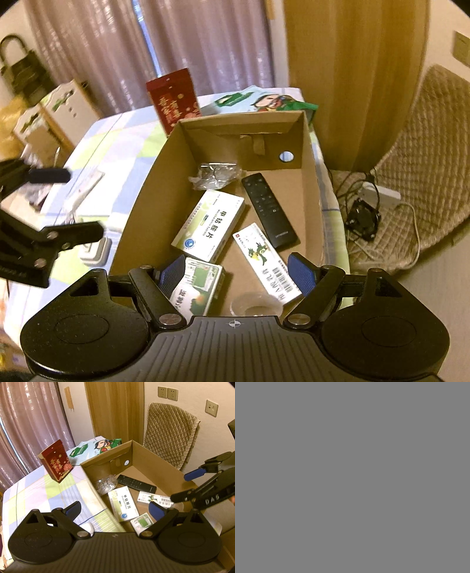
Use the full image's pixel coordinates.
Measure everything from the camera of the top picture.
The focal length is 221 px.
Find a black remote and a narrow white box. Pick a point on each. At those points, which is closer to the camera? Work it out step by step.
Black remote: pixel (269, 210), depth: about 34.3 cm
Narrow white box: pixel (264, 262), depth: about 28.3 cm
Depths: 28.3 < 34.3
Closer: narrow white box
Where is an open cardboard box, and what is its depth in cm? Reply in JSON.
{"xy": [141, 211], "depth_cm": 25.9}
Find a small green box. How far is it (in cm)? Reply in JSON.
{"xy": [197, 288], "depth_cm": 27.1}
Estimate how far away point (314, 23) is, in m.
0.435
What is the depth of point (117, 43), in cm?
108.1
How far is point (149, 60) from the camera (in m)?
1.233
